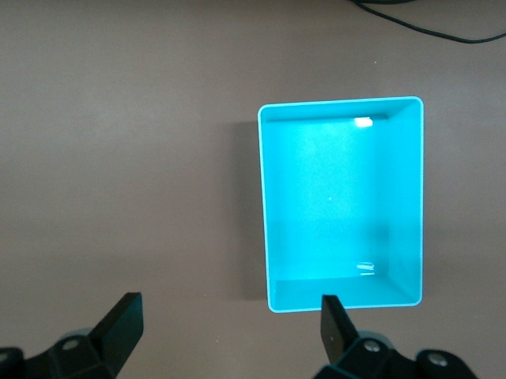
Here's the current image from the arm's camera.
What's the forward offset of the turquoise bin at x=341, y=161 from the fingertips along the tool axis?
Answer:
387 mm
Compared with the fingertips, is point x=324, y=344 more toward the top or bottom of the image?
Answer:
Bottom
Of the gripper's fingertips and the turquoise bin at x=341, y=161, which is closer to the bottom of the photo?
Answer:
The gripper's fingertips
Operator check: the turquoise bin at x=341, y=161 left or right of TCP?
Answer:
Right
